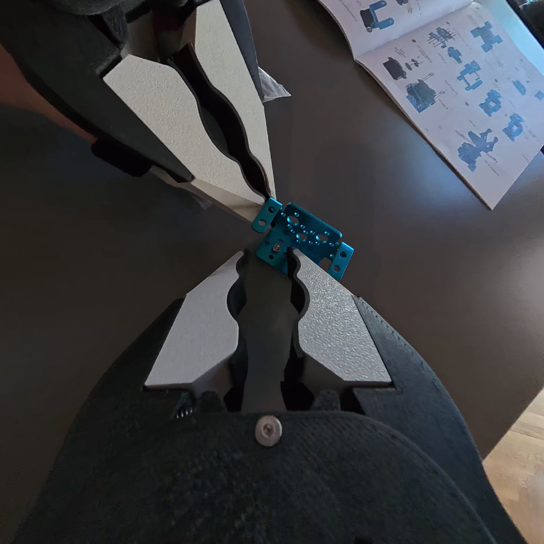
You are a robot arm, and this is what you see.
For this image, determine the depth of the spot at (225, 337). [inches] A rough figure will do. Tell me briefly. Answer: Relative to the camera, the spot at (225, 337) sits at a depth of 3 in.
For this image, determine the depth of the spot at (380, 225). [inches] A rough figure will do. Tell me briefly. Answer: Relative to the camera, the spot at (380, 225) sits at a depth of 8 in.
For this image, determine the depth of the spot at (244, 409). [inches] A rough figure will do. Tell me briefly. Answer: Relative to the camera, the spot at (244, 409) sits at a depth of 5 in.
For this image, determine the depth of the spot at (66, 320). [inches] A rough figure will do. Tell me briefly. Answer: Relative to the camera, the spot at (66, 320) sits at a depth of 5 in.
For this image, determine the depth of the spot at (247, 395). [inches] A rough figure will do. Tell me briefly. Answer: Relative to the camera, the spot at (247, 395) sits at a depth of 5 in.
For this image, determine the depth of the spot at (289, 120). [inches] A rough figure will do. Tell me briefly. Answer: Relative to the camera, the spot at (289, 120) sits at a depth of 8 in.
